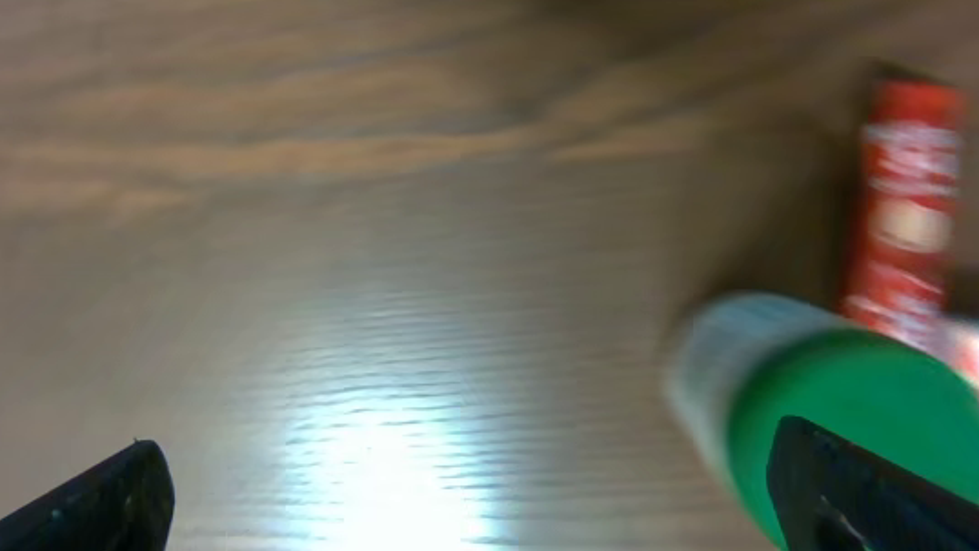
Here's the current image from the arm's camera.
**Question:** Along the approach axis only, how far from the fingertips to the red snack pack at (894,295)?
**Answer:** approximately 11.5 cm

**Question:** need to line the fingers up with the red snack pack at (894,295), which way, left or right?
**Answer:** right

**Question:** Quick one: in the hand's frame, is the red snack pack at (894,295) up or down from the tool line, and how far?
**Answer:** 2.6 cm down

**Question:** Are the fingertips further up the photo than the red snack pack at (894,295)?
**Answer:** no

